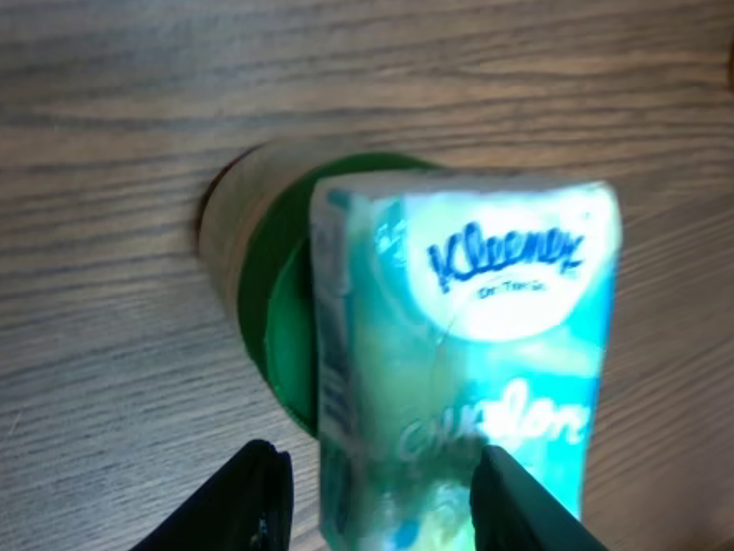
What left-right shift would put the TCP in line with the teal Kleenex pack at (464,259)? 14 mm right
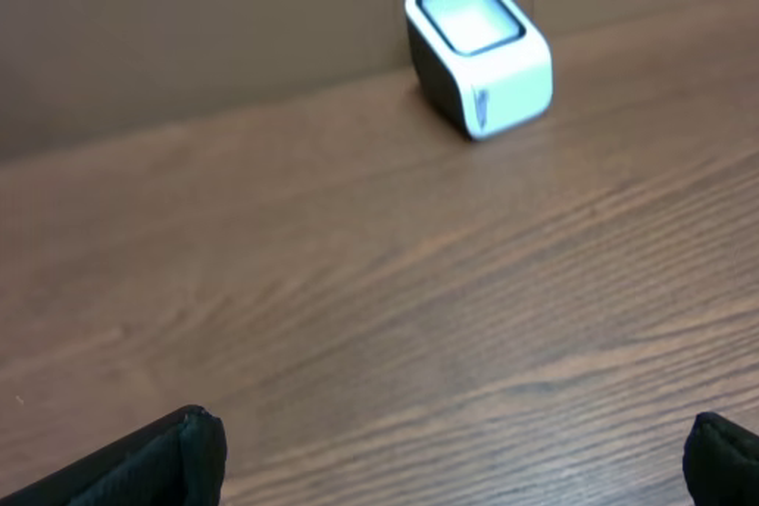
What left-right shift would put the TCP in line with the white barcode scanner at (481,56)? 26 mm right
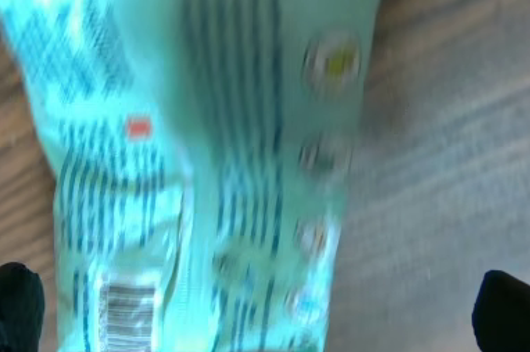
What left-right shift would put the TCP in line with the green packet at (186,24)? 11 mm left
